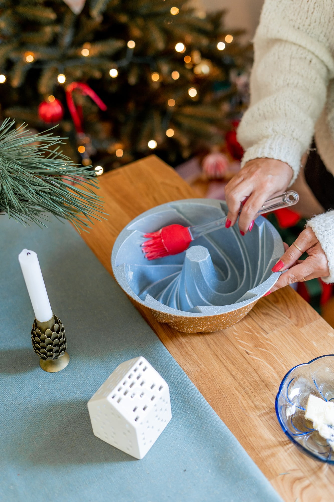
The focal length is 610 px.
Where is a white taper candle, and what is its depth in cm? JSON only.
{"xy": [35, 285], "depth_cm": 69.8}
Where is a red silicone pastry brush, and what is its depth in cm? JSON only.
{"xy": [189, 234], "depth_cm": 85.0}
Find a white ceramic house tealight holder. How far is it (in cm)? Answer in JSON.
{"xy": [131, 408], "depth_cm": 66.7}
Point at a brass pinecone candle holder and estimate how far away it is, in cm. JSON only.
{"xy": [50, 344], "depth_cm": 76.1}
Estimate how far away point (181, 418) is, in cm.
73.1
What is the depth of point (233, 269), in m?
0.88
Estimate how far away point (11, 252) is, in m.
0.96
